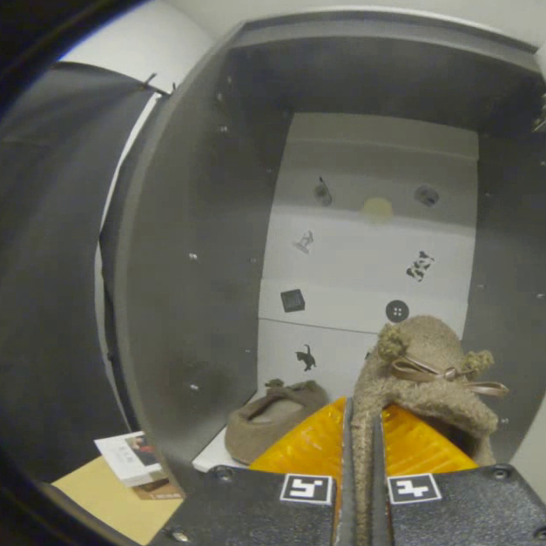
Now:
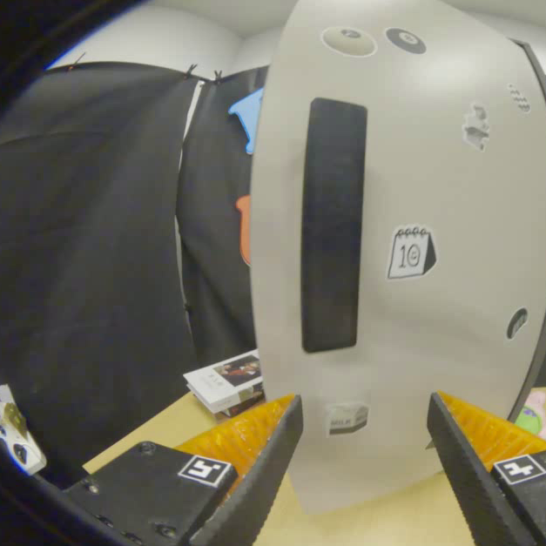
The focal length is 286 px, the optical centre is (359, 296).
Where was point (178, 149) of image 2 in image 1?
[113, 170]
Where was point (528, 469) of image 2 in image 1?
on the gripper
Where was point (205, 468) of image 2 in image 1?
on the gripper
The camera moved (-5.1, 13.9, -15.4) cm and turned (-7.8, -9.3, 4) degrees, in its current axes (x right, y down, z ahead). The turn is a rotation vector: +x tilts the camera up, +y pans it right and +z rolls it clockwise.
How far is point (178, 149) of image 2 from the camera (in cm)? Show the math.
Match in image 1: (113, 170)
Lens distortion: too large to triangulate
Depth ≈ 81.8 cm
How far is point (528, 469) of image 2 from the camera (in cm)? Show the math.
Match in image 1: it moves with the camera, so can't triangulate
Depth ≈ 6.3 cm
